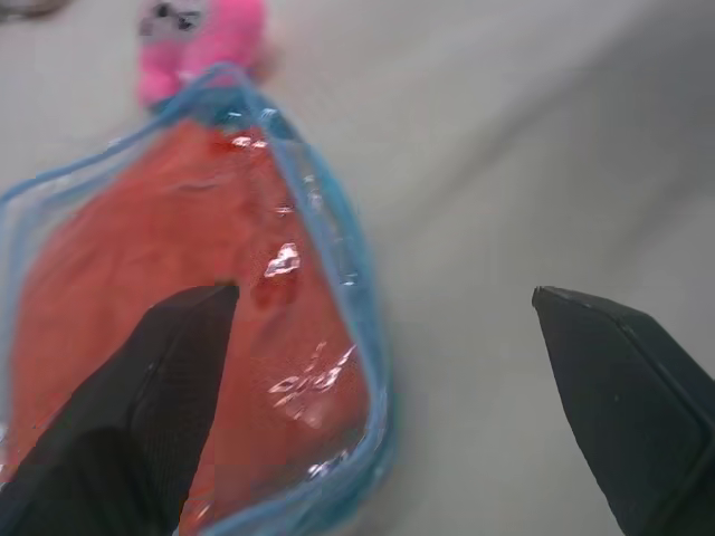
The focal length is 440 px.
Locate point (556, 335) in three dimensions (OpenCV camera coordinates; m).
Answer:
(0.042, 0.014, 0.091)

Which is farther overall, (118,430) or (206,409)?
(206,409)

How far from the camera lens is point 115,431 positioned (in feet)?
0.184

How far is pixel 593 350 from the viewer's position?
78 mm

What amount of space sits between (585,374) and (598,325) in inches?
0.39

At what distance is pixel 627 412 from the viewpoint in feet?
0.224

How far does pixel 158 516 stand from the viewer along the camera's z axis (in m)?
0.064

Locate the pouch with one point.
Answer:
[335, 240]

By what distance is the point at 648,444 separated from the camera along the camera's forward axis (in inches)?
2.52

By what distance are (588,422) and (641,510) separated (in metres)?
0.016

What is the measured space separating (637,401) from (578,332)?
0.019 metres

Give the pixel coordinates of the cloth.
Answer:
[167, 245]

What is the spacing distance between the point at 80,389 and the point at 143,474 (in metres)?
0.015

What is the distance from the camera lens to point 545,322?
9.6 cm

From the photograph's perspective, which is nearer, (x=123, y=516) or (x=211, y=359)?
(x=123, y=516)

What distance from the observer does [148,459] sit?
60 millimetres

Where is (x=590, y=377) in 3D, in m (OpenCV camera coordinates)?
(0.042, 0.020, 0.078)

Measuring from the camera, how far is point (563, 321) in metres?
0.089

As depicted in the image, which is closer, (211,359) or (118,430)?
(118,430)
